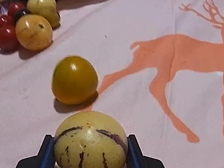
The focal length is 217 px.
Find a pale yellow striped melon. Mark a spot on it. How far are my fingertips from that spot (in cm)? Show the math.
Where the fingertips would meet: at (93, 146), depth ≈ 12.9 cm
Pale yellow striped melon: at (90, 152), depth ≈ 10.1 cm
Forward = object depth - fingertip depth = 10.1 - 12.9 = -2.8 cm
Right of the fingertips ≈ -0.2 cm
Down from the fingertips ≈ -0.5 cm
Total distance = √(forward² + right² + down²) = √((-2.8)² + (-0.2)² + (-0.5)²) = 2.9 cm
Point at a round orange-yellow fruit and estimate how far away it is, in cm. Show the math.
Pixel: (75, 79)
Edges: (74, 55), (74, 105)
Span in the image = 105 - 55 = 50 px
Real span ≈ 3.8 cm
Depth = focal length × real span / span in the image = 217 × 3.8 / 50 = 16.5 cm
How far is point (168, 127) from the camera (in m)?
0.153
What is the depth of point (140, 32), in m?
0.242
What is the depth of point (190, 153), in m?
0.135
